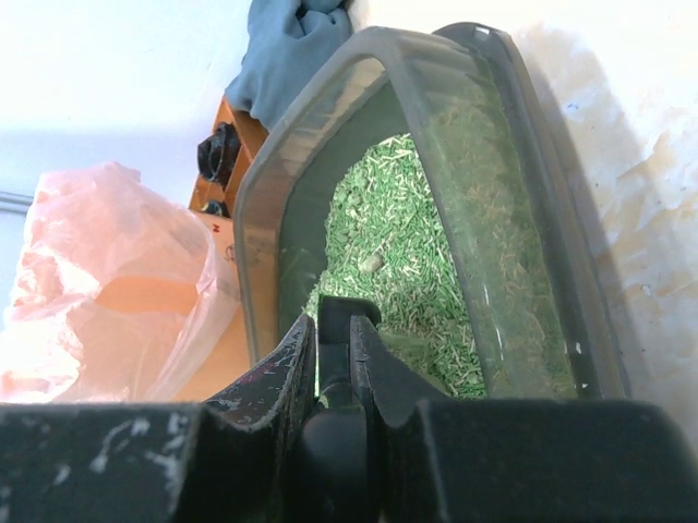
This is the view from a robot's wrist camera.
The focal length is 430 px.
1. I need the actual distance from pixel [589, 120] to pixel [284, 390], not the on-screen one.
Approx. 0.224 meters
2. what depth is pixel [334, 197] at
Approx. 0.382 meters
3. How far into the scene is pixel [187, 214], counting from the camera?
Approx. 0.338 meters
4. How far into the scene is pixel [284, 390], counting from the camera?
Approx. 0.083 meters
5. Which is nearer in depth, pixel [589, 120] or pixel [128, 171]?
Pixel [589, 120]
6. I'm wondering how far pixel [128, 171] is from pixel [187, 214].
Approx. 0.094 meters
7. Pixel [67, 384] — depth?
Approx. 0.259 meters
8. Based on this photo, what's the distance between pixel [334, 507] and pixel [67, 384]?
Approx. 0.255 meters
